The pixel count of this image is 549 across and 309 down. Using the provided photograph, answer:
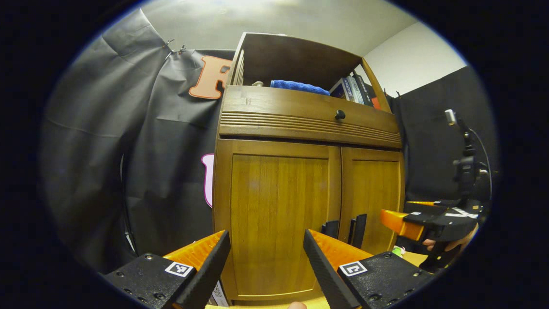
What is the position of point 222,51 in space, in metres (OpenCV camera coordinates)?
(-0.295, -0.704, 0.687)

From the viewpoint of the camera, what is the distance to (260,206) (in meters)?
0.27

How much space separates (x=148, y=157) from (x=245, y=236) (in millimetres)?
471

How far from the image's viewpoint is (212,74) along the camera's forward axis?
0.64 metres

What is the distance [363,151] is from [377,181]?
0.10 meters

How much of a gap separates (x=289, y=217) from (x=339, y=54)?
2.435ft

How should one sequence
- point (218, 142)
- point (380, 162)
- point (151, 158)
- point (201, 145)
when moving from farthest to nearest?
1. point (201, 145)
2. point (151, 158)
3. point (380, 162)
4. point (218, 142)

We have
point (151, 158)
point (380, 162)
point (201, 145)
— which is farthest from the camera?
point (201, 145)

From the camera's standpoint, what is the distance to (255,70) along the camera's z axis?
2.100 ft

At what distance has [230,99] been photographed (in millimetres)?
308

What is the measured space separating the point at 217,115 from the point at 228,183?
0.49 m

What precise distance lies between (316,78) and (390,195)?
2.229 ft

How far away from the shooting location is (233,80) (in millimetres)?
377

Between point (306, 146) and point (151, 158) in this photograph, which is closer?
point (306, 146)

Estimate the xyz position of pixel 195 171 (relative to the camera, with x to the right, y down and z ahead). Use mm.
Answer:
(-319, 77, 565)

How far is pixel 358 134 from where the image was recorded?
1.117 feet

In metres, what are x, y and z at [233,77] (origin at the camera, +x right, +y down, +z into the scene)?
(-0.109, -0.241, 0.365)

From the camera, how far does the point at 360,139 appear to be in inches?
13.28

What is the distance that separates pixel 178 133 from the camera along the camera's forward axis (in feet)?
1.73

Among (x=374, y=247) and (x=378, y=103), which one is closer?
(x=374, y=247)

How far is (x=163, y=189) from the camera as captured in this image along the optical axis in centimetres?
45.9

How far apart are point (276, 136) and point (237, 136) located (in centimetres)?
7.7

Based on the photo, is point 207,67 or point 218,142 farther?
point 207,67
